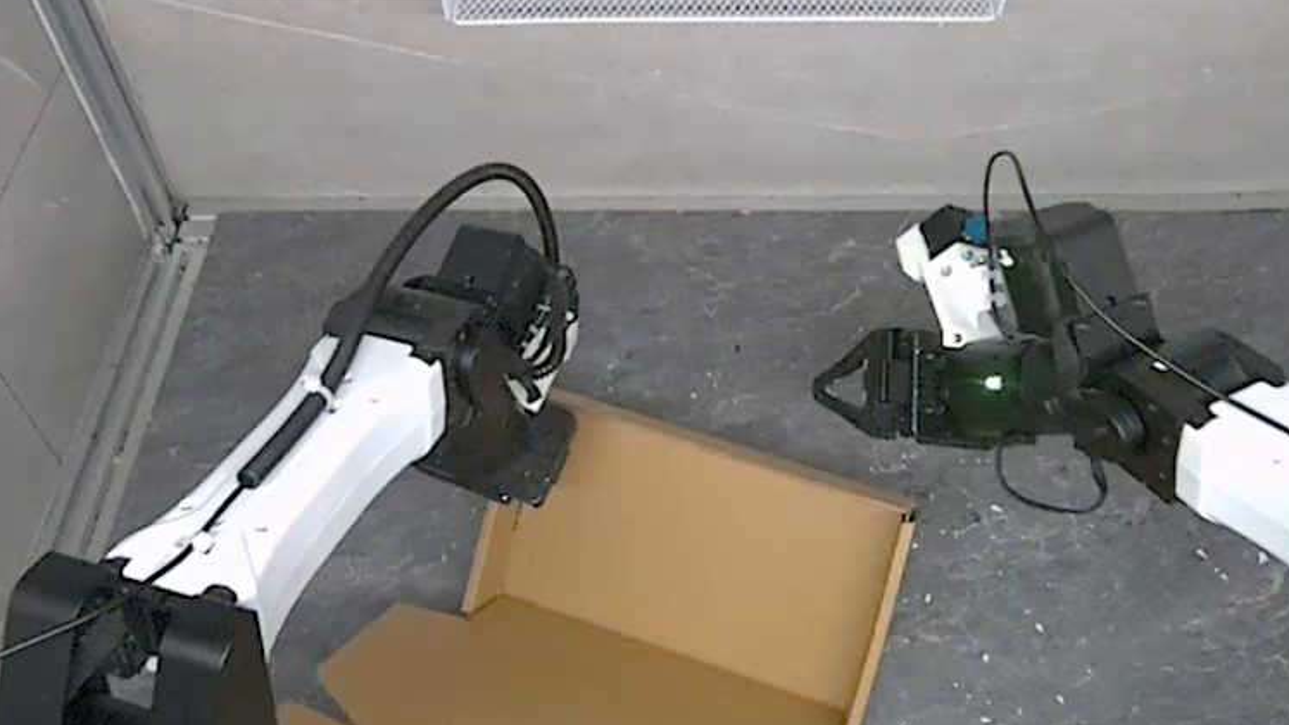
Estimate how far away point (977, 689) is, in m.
0.924
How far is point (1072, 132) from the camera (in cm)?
121.6
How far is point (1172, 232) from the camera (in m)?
1.227
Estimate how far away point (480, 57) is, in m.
1.142
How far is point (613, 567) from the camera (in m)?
0.922
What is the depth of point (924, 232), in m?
0.799
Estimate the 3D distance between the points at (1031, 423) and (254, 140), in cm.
83.3
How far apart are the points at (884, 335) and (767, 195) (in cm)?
53.7
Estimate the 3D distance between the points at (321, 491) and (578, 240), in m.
0.688
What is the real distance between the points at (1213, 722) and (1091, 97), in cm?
57.0
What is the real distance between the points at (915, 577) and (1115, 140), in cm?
50.0
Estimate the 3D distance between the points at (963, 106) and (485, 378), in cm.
67.6
